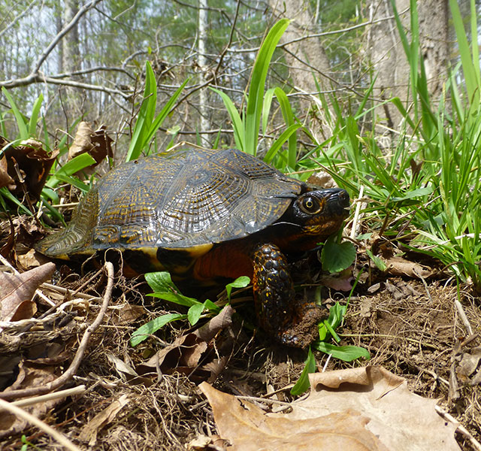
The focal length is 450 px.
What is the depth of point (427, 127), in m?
0.352
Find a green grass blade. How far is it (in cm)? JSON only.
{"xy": [261, 85], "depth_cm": 39.1}
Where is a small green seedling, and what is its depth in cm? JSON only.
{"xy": [178, 298], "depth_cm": 25.0}
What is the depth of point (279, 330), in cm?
24.6
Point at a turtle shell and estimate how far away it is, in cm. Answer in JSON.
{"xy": [176, 204], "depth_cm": 28.0}
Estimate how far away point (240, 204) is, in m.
0.275
